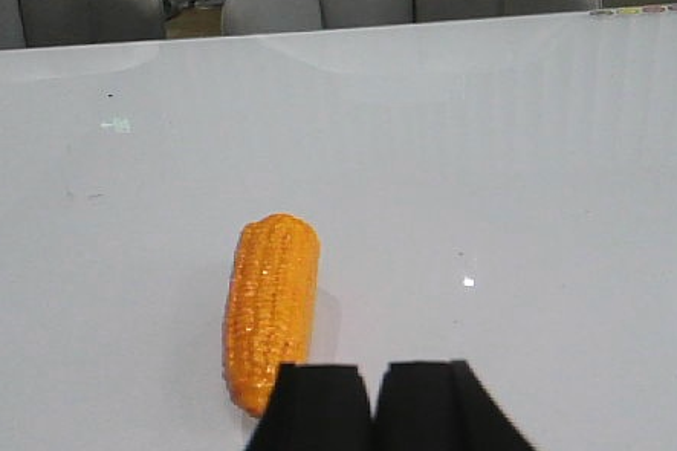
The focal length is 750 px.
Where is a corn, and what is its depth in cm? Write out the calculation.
Location: (269, 309)
Edge pixels: (227, 309), (312, 320)
Apparent size = sqrt((312 - 227)^2 + (320 - 309)^2) = 86 px
Actual size ≈ 4.2 cm
Distance from the camera = focal length * actual size / apparent size = 750 * 4.2 / 86 = 36.6 cm
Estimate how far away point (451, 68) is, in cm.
74.1
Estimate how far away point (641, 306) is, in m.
0.397
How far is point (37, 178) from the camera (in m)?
0.594
